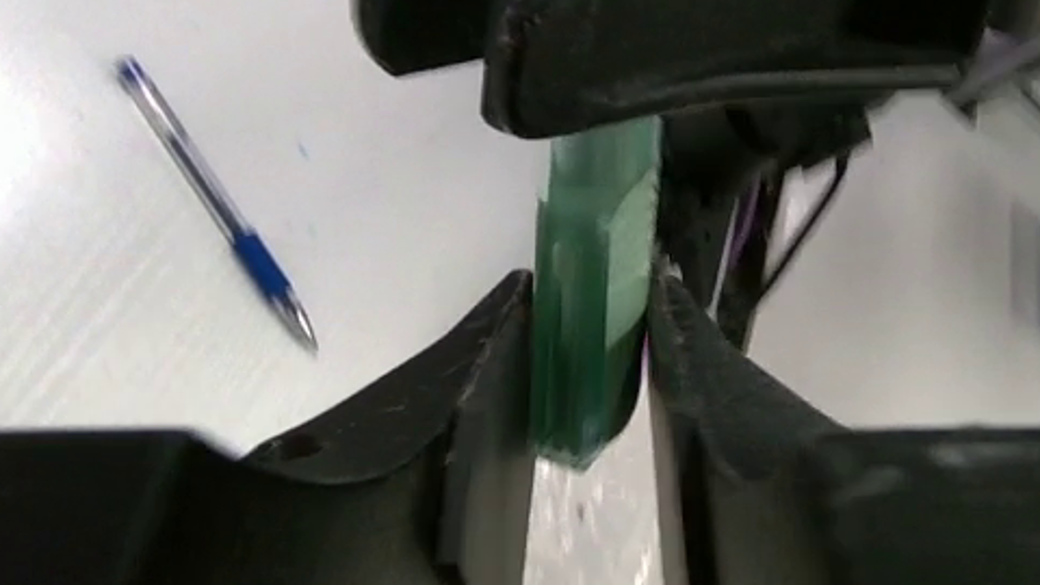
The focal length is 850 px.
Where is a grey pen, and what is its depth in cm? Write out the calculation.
Pixel: (248, 248)
Edge pixels: (123, 60), (315, 348)
Span in the image = √((315 − 123)² + (348 − 60)²) = 346 px
Actual span ≈ 13.8 cm
Depth = focal length × actual span / span in the image = 850 × 13.8 / 346 = 33.9 cm
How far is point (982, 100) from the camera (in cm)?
75.7
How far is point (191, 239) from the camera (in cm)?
32.6
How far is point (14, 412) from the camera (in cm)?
27.1
